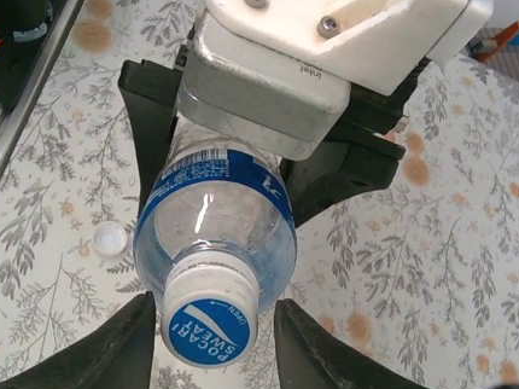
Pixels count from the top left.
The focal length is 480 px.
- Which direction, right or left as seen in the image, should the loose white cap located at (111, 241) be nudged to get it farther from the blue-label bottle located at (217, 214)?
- left
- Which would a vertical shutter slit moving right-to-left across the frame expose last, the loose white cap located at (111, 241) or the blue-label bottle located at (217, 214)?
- the loose white cap
